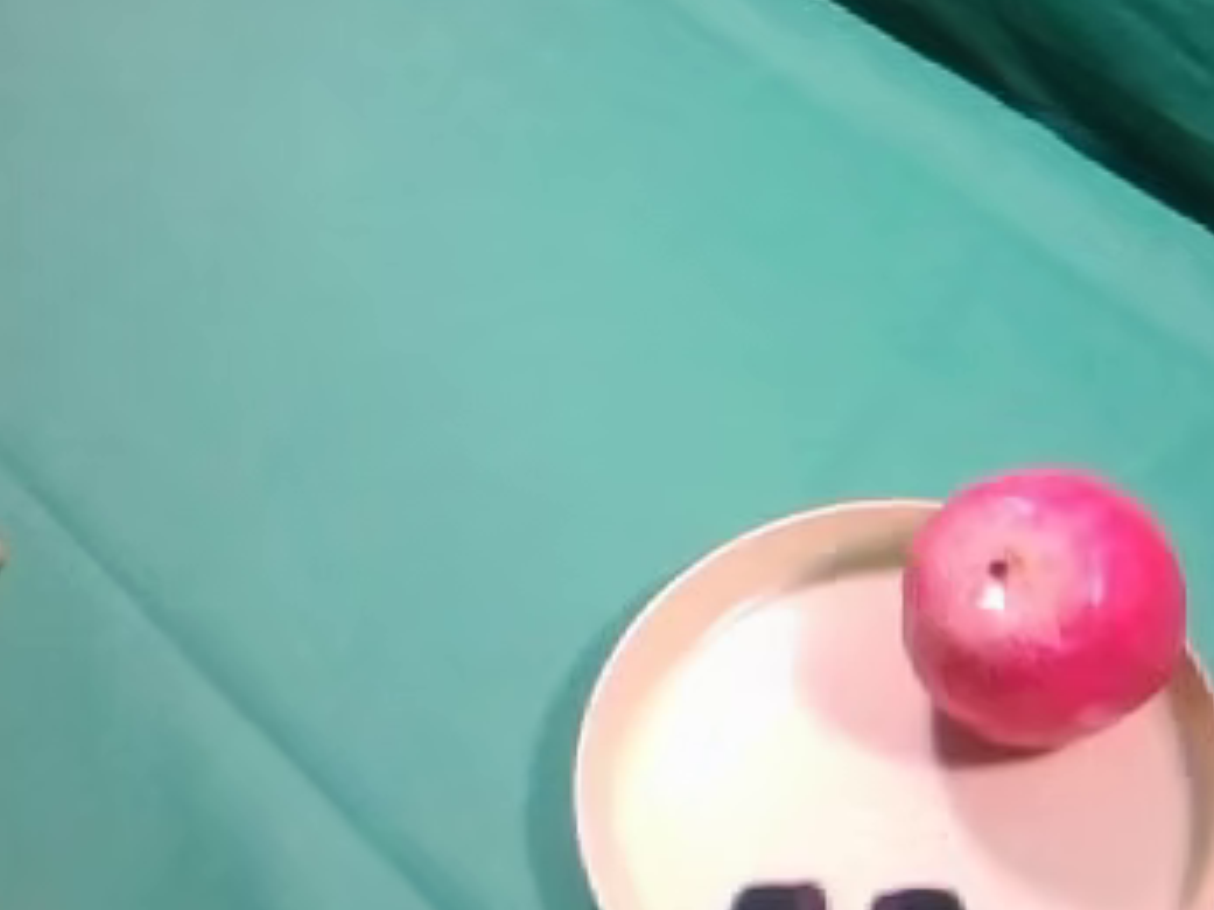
Q: I'd like to know the width of the apple.
A: 2.8 inches
Q: How far is the yellow plate at (x=729, y=764) from the apple at (x=1047, y=610)?
A: 4.1 inches
